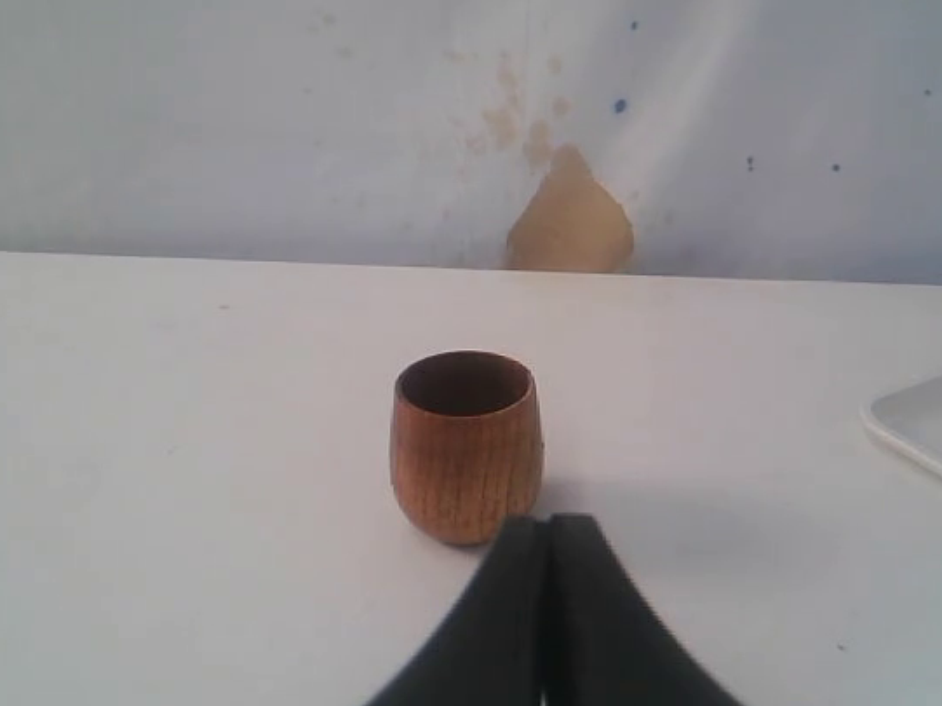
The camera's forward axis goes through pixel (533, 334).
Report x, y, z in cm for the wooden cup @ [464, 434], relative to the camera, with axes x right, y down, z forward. -3.0, 4.4, 37.4
